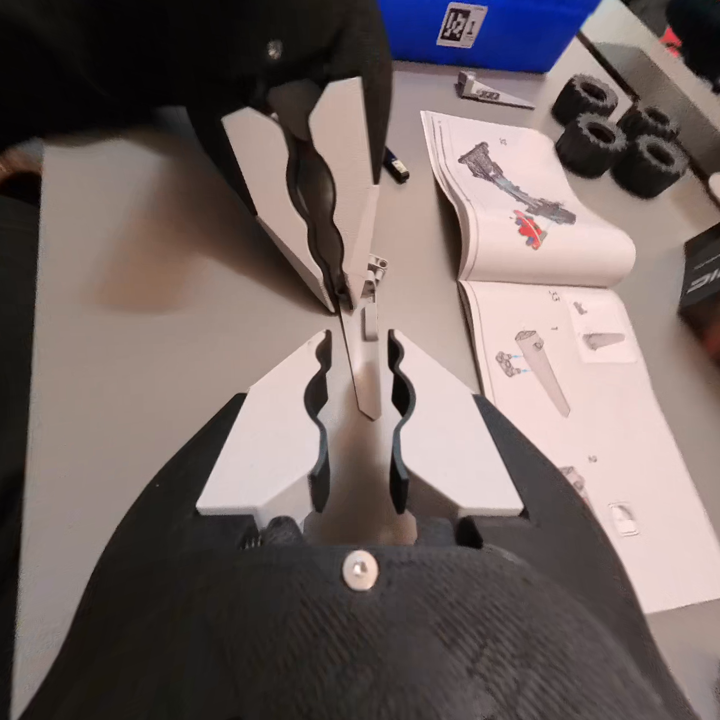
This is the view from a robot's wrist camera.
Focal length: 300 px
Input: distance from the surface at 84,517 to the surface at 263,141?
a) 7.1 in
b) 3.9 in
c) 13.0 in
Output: a
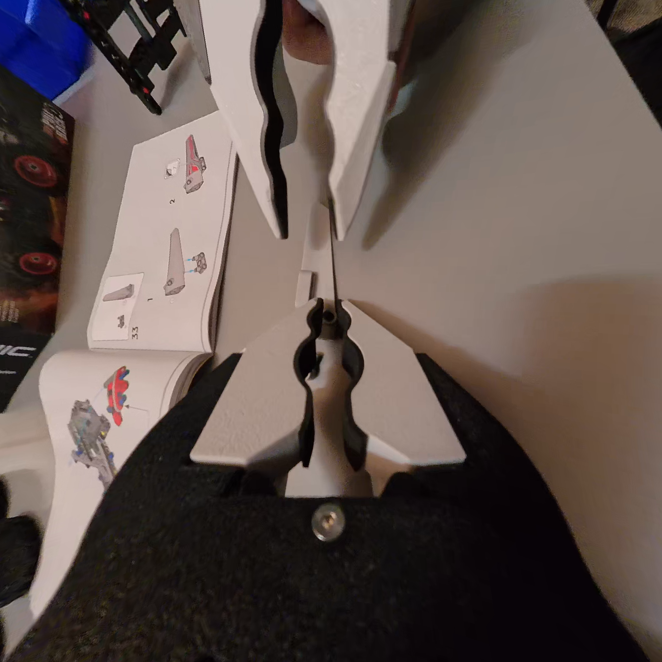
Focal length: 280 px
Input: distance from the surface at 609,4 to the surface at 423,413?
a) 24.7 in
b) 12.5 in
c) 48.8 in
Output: c
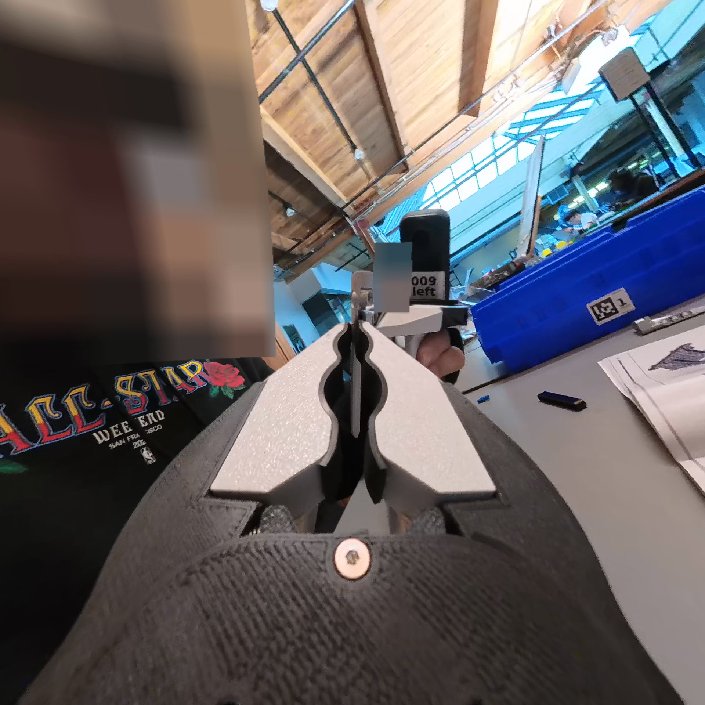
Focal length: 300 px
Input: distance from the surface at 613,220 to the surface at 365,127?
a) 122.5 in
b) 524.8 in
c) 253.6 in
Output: a
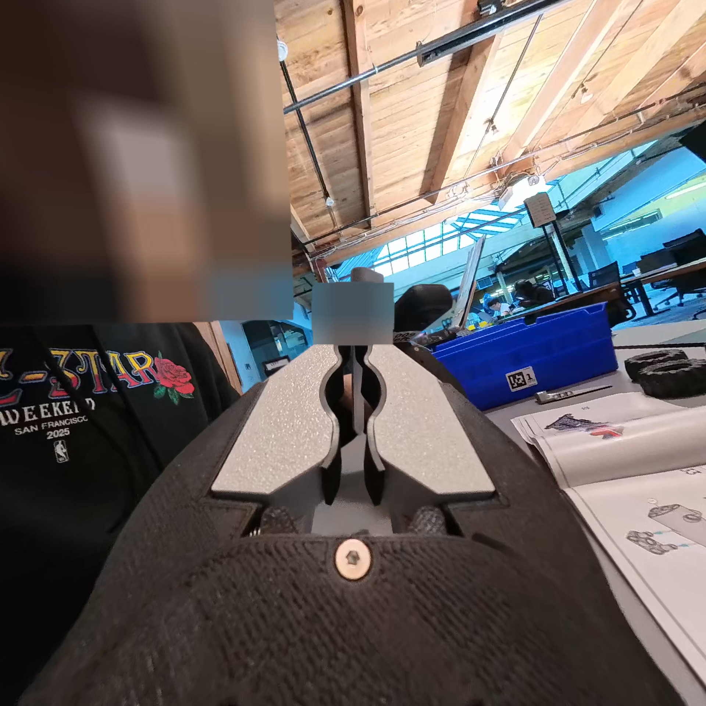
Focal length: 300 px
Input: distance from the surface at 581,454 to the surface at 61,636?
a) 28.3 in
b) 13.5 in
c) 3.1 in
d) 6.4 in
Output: b
